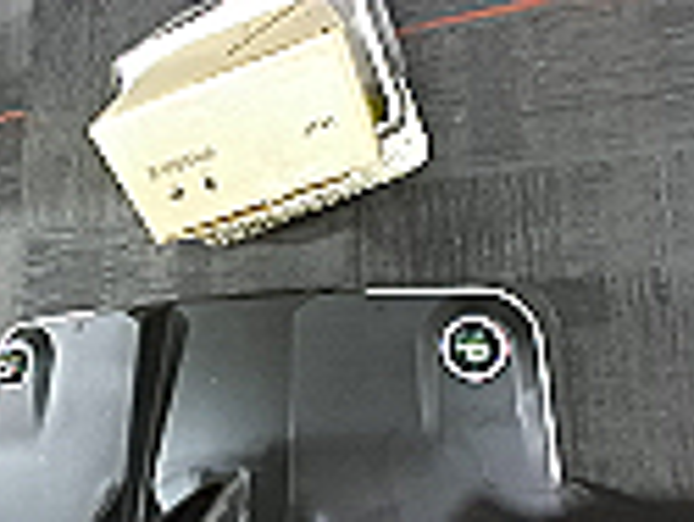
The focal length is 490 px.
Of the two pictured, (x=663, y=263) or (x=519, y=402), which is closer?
(x=519, y=402)

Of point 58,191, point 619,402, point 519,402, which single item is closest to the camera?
point 519,402

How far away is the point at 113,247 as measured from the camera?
2.910ft

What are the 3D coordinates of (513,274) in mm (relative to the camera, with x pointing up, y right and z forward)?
(-19, 229, 678)

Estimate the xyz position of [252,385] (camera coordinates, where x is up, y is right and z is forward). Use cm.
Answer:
(-13.4, -10.2, 51.6)

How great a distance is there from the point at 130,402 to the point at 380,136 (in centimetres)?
41.6

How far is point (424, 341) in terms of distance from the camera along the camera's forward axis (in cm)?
43.6

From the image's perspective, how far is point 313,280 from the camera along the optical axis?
762 millimetres

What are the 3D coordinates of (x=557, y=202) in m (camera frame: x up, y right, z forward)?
(0.079, 0.287, 0.674)

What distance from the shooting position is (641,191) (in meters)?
0.65

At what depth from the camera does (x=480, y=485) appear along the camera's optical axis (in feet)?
1.32

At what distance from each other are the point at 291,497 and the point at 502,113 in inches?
22.68

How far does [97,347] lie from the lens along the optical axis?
54.4 cm

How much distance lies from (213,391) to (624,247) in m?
0.54

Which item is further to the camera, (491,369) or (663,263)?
(663,263)

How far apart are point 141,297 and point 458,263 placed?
55.2 centimetres

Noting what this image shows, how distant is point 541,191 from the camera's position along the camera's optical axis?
681 mm

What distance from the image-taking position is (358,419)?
1.451 feet

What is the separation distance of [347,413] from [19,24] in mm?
1139

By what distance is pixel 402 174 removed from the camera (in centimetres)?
74.1

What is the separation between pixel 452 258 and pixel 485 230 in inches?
2.38

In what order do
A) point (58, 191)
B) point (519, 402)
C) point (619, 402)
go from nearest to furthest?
point (519, 402) < point (619, 402) < point (58, 191)

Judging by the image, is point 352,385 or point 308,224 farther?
point 308,224
